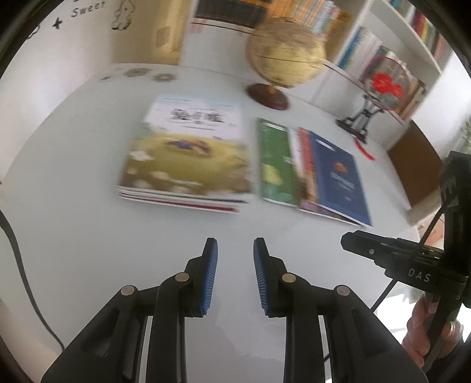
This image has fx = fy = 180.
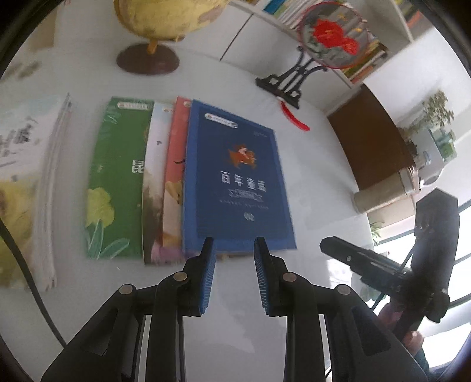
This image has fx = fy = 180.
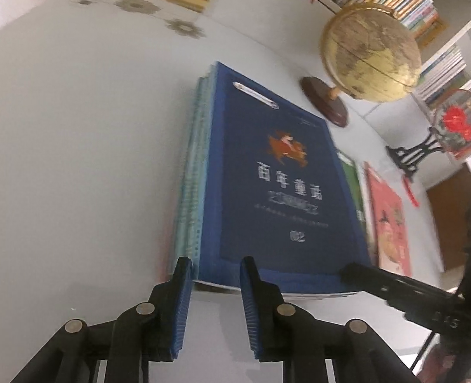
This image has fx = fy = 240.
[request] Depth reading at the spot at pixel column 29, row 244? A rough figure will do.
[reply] about 114mm
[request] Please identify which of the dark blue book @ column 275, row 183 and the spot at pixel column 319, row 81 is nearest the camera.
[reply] the dark blue book @ column 275, row 183
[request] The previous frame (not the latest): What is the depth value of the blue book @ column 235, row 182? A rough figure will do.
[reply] about 233mm
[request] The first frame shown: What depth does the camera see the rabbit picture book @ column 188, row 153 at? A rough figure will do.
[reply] about 235mm
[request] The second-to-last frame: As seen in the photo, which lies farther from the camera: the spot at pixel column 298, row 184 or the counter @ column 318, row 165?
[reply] the counter @ column 318, row 165
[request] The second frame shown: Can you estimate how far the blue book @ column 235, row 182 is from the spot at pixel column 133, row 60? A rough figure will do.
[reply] about 303mm
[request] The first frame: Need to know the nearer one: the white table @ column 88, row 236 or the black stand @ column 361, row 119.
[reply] the white table
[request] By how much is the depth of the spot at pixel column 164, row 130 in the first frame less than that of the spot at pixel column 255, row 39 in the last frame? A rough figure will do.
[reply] 212mm
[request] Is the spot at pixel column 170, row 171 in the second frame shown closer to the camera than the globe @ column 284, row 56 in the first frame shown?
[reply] yes
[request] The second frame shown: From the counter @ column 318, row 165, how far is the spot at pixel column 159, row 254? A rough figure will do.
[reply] about 397mm
